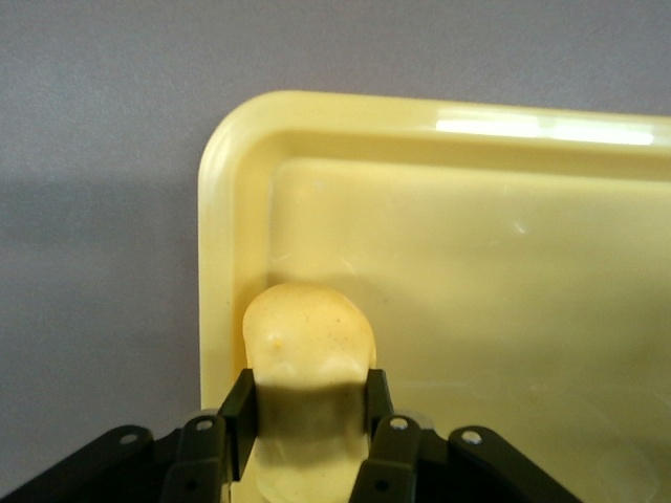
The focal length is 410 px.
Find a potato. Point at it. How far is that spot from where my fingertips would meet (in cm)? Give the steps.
Where the fingertips would meet: pixel (313, 409), depth ≈ 16.4 cm
Potato: pixel (310, 329), depth ≈ 14.8 cm
Forward = object depth - fingertip depth = 14.8 - 16.4 = -1.6 cm
Right of the fingertips ≈ 0.0 cm
Down from the fingertips ≈ -3.5 cm
Total distance = sqrt(forward^2 + right^2 + down^2) = sqrt((-1.6)^2 + 0.0^2 + (-3.5)^2) = 3.8 cm
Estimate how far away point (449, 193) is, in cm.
19.4
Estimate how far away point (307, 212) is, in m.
0.19
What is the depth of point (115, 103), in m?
0.18
